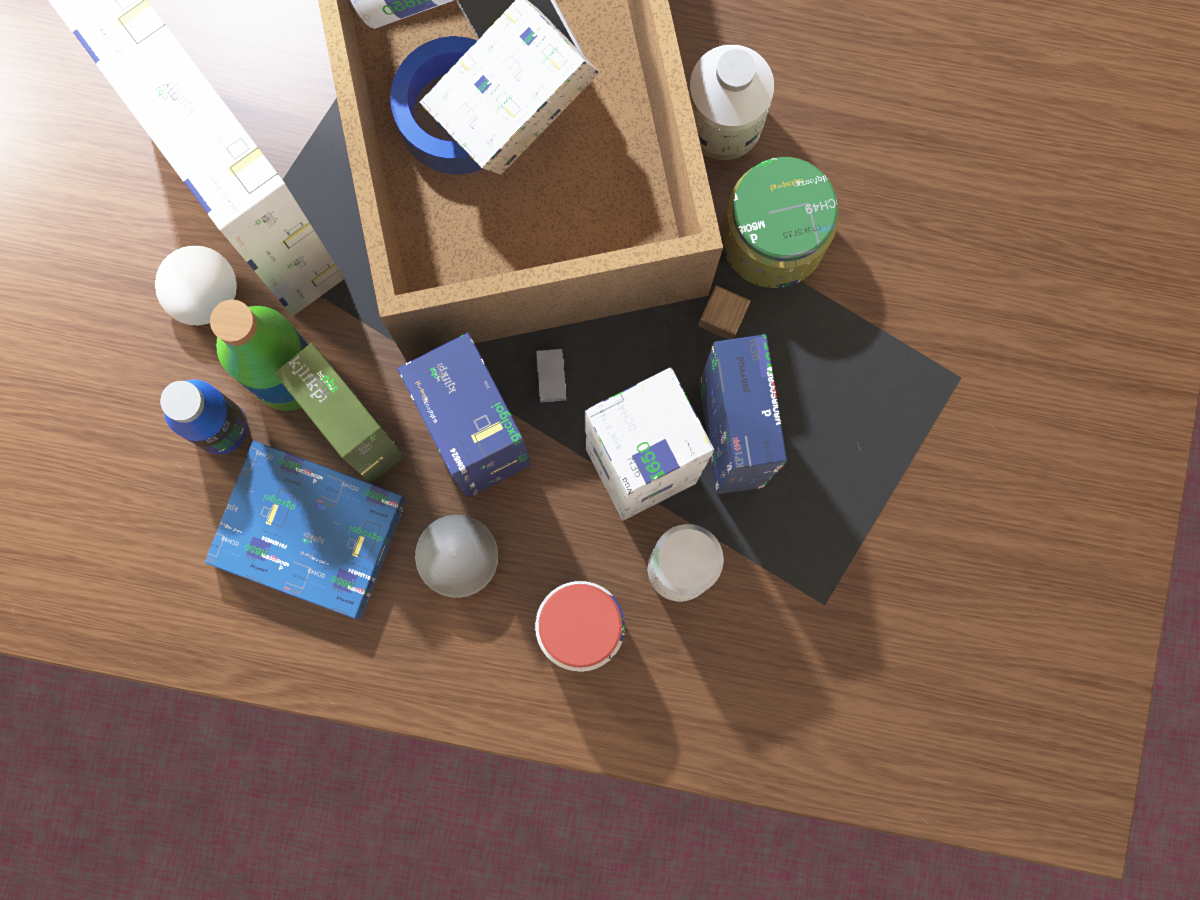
Query: Is it more than 0.5 meters from the camera to the box at (742,414)? (yes/no)
Result: Yes
Query: distance from the bottle at (204,416) to the spot at pixel (290,567)? I need it in m.
Result: Approx. 0.15 meters
Query: Say the depth of the spot at pixel (691,477). I need it in m.
Result: Approx. 1.38 meters
Query: Need depth of the bottle at (204,416) from the camera. I need it in m.
Result: Approx. 1.35 meters
Query: What distance separates the spot at pixel (564,666) from the camera? I need it in m.
Result: Approx. 1.35 meters
